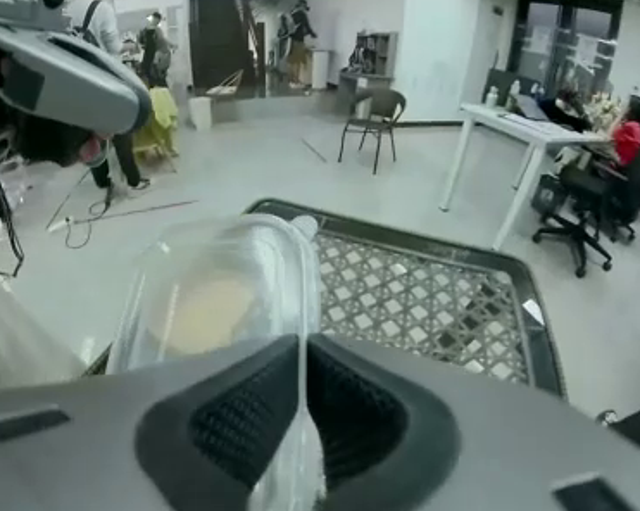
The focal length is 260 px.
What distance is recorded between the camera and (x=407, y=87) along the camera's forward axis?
3.11 meters

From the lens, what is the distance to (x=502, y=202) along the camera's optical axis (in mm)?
1966

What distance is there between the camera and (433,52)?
2.85m

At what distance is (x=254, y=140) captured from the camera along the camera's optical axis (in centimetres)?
267.7

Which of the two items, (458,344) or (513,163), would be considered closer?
(458,344)

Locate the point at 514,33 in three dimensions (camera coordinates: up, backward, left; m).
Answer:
(3.557, -2.876, -3.458)

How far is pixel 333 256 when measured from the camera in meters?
0.49

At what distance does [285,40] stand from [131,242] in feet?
14.02

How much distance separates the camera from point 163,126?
1.73 m

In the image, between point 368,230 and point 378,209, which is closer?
point 368,230

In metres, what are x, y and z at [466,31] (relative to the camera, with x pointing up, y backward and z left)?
(3.185, -2.731, -2.281)

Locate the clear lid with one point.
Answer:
(199, 287)

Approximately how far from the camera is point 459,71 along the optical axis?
10.331 feet

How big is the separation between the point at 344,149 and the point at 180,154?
1.75 metres

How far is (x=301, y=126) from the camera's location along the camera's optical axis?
3131 mm

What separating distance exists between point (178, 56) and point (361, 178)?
198.52 inches

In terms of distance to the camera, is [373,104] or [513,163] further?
[513,163]

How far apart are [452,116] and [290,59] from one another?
3067 mm
